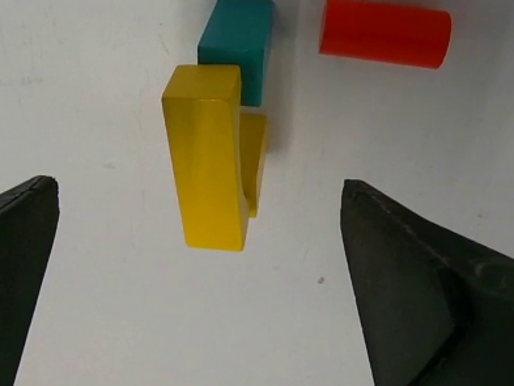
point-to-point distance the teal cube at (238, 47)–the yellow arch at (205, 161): 44 mm.
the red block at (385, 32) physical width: 25 mm.
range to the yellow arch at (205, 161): 191 mm.
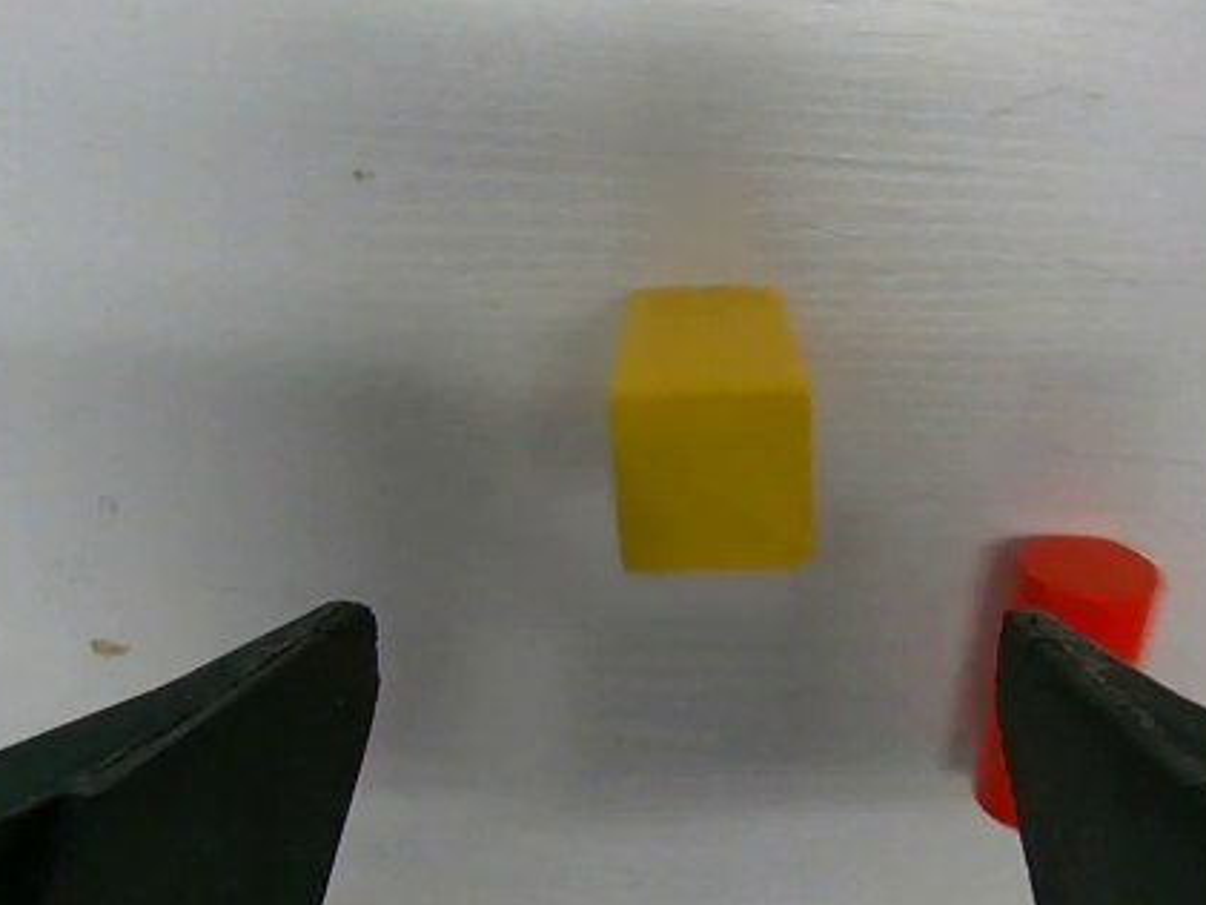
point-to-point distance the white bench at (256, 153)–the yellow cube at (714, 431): 88 mm.
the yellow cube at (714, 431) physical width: 25 mm.
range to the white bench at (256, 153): 168 mm.
